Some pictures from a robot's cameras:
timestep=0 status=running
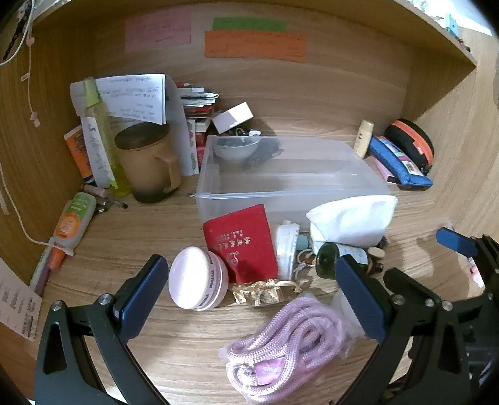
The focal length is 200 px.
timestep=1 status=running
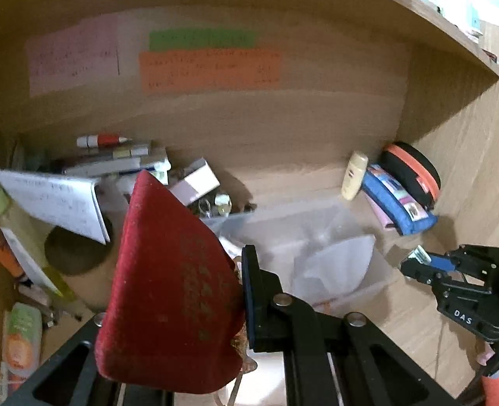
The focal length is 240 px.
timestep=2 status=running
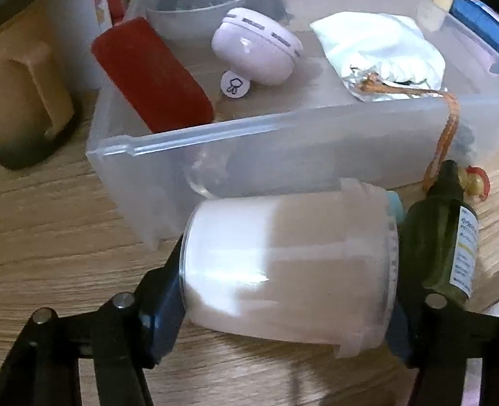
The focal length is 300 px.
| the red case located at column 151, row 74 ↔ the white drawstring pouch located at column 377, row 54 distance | 6 inches. |
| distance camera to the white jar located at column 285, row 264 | 3 inches. |
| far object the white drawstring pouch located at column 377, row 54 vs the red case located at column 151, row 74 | The white drawstring pouch. |
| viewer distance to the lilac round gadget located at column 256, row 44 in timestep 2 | 6 inches. |
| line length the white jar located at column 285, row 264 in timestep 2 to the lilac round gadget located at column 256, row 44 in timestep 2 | 5 inches. |
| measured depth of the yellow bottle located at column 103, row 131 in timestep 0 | 9 inches. |
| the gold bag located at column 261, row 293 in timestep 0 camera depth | 7 inches. |
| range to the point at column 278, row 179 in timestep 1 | 18 inches. |
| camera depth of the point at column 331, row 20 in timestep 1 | 11 inches. |
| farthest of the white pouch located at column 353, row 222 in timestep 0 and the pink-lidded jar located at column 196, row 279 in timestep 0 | The white pouch. |
